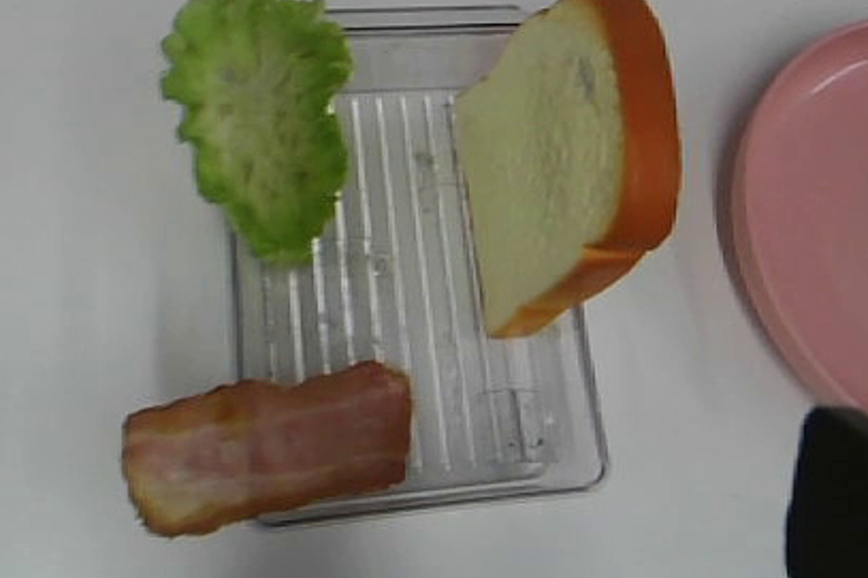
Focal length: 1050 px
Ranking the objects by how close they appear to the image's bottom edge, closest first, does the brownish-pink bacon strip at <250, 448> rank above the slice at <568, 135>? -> yes
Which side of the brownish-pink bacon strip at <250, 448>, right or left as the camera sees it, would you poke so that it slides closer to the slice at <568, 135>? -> left
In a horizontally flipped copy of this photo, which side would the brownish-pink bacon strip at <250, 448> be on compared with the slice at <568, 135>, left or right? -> right
